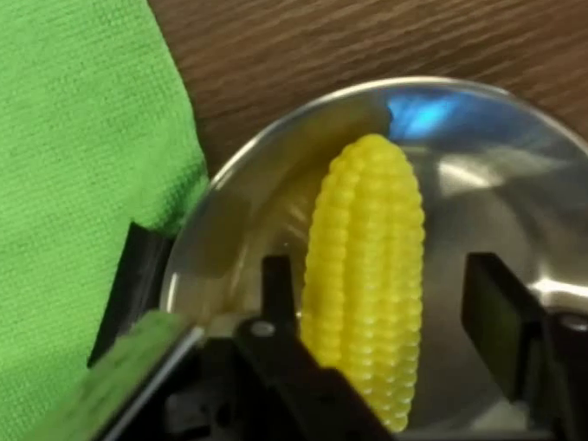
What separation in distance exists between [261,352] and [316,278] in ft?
0.179

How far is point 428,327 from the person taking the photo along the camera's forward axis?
19.8cm

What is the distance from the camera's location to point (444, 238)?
0.633 feet

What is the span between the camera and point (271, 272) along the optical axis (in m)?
0.156

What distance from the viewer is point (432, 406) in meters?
0.203

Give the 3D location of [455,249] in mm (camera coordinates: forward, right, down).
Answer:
(194, 49, 9)

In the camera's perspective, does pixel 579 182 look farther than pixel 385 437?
Yes

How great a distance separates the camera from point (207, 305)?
185 millimetres

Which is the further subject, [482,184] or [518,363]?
[482,184]

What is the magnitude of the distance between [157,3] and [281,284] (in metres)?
0.089

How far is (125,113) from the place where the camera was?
0.182 metres

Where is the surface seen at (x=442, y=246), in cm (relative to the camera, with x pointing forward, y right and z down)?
(19.3, 4.5, 0.8)

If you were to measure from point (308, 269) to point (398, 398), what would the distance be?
0.135 ft

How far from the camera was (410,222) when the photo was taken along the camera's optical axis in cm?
16.8

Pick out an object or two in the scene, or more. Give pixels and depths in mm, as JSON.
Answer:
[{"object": "yellow corn cob", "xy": [365, 241], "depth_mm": 164}, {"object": "metal pan", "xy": [510, 211], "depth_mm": 188}]

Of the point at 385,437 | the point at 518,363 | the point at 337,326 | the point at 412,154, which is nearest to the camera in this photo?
the point at 385,437

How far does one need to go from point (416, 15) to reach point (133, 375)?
0.430 ft

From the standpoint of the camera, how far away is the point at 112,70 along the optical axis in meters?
0.179
